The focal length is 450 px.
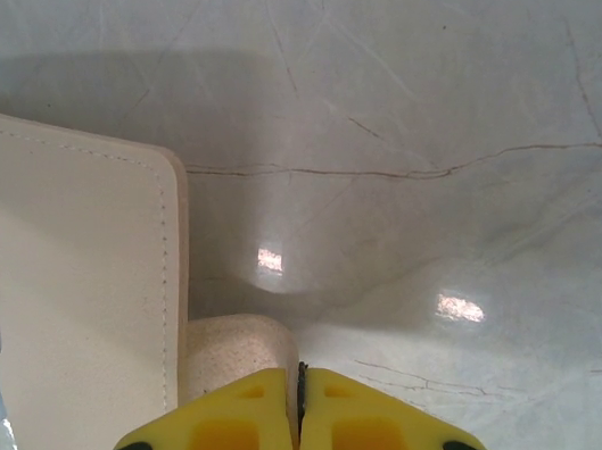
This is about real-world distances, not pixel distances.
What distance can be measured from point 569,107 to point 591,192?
1.7 centimetres

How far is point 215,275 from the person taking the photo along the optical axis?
0.356 ft

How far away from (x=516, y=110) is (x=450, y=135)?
1.2cm

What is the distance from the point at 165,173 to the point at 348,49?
41mm

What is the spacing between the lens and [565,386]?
10.2 centimetres

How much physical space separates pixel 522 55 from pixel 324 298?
63mm

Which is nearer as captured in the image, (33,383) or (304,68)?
(304,68)

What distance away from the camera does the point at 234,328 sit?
10.6 cm

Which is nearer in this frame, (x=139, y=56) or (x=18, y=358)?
(x=139, y=56)

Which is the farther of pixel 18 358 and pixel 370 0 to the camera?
pixel 18 358

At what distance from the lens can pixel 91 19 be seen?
90 mm

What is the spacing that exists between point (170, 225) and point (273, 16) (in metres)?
0.044

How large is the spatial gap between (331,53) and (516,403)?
0.090 meters

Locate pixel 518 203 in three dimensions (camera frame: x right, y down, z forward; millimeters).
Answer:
(42, -4, 88)

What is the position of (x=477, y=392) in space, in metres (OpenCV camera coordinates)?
(0.042, 0.040, 0.107)

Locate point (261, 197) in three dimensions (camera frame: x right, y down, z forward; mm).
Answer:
(-9, -6, 98)

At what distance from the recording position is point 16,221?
0.096 metres

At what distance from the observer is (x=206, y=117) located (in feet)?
0.308

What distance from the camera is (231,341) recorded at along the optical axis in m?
0.105

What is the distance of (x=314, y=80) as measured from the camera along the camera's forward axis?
87 millimetres

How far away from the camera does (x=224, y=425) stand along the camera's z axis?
69 millimetres
